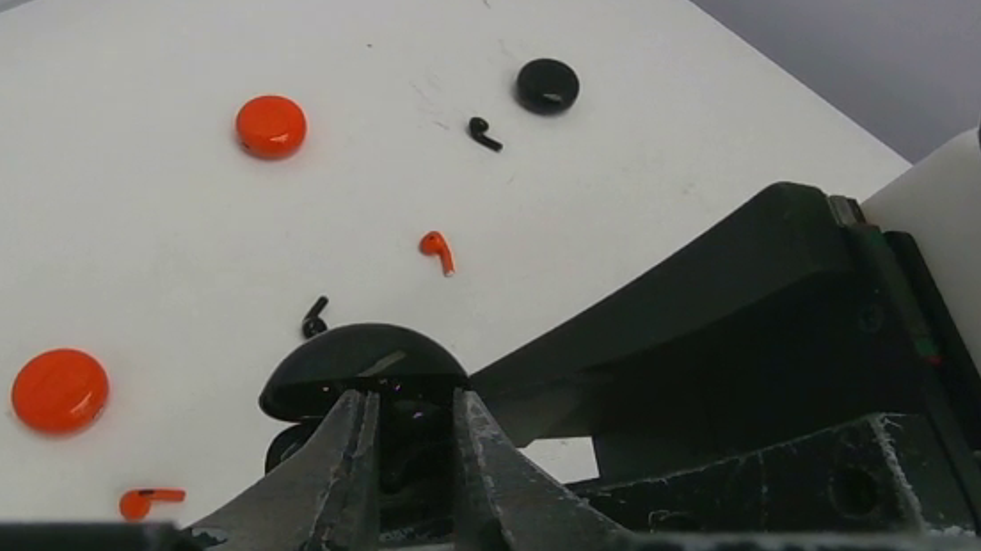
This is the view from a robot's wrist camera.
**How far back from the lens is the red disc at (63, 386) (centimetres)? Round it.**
Around 38 cm.

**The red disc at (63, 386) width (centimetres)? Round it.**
Around 5 cm.

